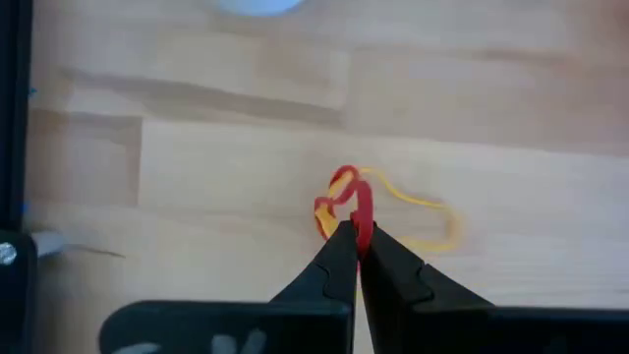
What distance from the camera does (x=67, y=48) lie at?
159 millimetres

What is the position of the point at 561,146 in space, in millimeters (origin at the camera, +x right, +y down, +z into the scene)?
(133, -19, 171)

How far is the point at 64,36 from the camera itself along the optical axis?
15.9cm

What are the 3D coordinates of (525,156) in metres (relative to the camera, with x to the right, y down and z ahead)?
(0.112, -0.013, 0.170)

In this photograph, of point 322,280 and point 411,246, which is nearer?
point 322,280

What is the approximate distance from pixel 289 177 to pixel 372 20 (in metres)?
0.09

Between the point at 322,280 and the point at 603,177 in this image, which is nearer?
the point at 322,280

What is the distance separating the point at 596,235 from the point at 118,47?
273 mm

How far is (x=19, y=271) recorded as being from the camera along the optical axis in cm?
14.2

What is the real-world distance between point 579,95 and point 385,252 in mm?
167

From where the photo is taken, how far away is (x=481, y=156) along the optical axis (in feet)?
0.56

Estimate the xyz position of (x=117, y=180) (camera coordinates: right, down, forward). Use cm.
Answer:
(-10.3, 0.0, 16.2)

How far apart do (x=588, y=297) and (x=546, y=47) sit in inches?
5.47

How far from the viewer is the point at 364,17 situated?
0.17 metres

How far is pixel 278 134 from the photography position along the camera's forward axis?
16.5 cm

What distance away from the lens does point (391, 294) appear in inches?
2.60

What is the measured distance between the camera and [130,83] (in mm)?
161

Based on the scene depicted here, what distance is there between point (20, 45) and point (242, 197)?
0.419 ft

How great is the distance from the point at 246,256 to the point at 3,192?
0.12m

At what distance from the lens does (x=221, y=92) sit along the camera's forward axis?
163 millimetres

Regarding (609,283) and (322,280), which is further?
(609,283)
